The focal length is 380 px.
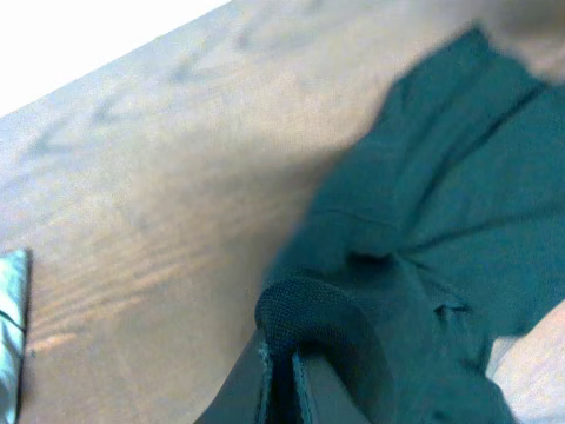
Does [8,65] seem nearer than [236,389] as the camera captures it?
No

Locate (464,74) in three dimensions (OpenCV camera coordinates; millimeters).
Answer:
(189, -142, 394)

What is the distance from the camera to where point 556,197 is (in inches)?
12.92

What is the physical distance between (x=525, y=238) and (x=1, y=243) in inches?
20.68

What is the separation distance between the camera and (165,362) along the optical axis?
0.34m

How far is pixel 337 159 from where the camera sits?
39.2 centimetres

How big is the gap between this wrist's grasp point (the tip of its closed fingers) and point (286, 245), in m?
0.26

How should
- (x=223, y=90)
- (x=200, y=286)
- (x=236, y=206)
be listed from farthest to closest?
(x=223, y=90) → (x=236, y=206) → (x=200, y=286)

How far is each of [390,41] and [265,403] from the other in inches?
18.37

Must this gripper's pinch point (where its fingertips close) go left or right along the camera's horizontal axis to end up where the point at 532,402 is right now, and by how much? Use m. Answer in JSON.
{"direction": "right", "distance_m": 0.185}

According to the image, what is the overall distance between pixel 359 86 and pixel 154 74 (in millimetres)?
261

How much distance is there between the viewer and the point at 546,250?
31.1 centimetres

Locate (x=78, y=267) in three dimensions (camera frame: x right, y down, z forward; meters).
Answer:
(-0.210, 0.057, 0.391)

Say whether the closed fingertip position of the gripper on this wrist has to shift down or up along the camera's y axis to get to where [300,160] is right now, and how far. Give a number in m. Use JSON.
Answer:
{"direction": "up", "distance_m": 0.087}

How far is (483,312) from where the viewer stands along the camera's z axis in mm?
300

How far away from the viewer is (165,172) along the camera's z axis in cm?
42.3

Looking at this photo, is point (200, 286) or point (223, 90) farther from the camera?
point (223, 90)

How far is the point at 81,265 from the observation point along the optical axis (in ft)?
1.28

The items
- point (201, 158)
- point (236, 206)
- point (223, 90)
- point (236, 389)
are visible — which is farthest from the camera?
point (223, 90)

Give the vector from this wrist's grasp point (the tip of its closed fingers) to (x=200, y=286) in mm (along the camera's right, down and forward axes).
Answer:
(-76, 36, 264)

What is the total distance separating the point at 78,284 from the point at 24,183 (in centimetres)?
16.3

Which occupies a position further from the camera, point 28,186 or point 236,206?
point 28,186

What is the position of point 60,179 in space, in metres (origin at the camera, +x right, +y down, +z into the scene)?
(-0.259, -0.038, 0.444)

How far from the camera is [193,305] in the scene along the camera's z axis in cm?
35.3

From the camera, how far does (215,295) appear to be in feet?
1.16

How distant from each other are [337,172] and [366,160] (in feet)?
0.10

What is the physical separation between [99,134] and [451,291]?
42.2cm
